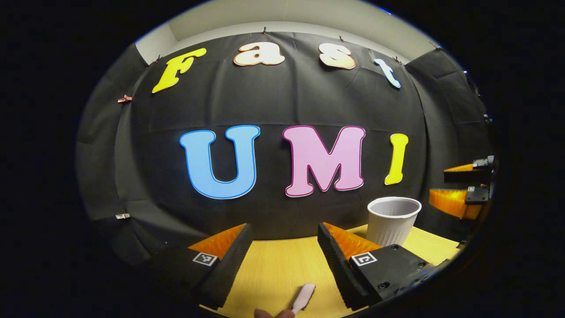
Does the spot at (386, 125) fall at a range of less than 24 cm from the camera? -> No
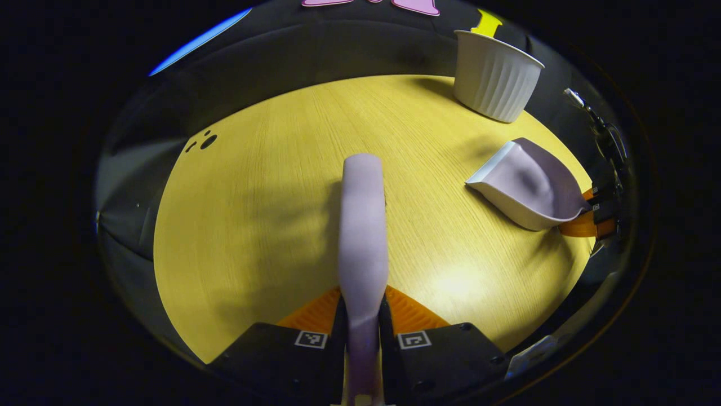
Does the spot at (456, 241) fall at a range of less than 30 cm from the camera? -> Yes
